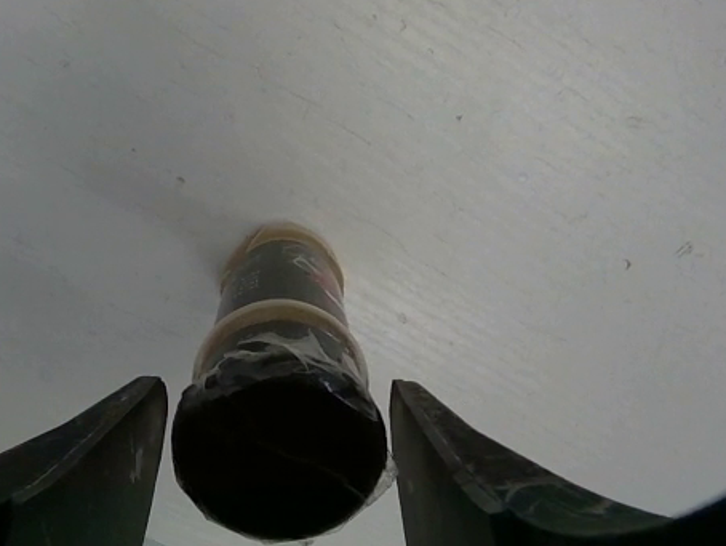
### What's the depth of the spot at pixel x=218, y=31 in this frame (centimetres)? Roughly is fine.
About 19 cm.

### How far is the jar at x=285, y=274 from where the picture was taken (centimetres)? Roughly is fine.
About 17 cm.

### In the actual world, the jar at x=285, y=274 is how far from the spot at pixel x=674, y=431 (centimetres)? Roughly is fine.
About 18 cm.

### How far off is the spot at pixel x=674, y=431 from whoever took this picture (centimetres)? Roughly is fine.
About 25 cm.

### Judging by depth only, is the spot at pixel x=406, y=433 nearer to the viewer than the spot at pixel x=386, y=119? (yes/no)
Yes.

